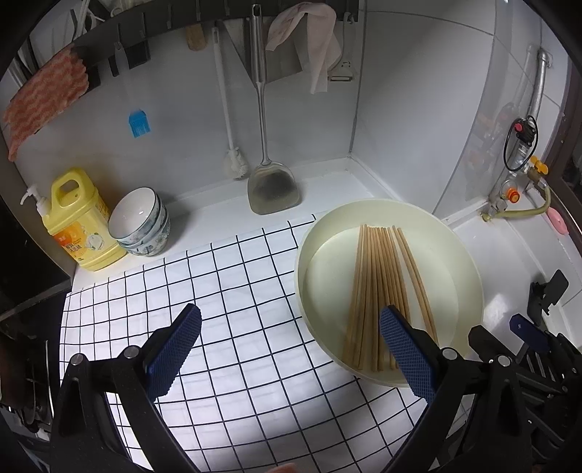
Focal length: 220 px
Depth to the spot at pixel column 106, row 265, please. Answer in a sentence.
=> It's roughly 14 inches from the lens.
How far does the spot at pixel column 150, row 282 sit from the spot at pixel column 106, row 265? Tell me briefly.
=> approx 6 inches
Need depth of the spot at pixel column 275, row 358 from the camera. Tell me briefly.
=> Approximately 11 inches.
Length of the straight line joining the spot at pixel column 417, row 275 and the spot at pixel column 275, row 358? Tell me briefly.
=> Just about 10 inches.
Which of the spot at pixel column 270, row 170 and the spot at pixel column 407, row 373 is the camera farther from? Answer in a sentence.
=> The spot at pixel column 270, row 170 is farther.
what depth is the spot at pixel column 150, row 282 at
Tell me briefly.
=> Roughly 13 inches from the viewpoint.
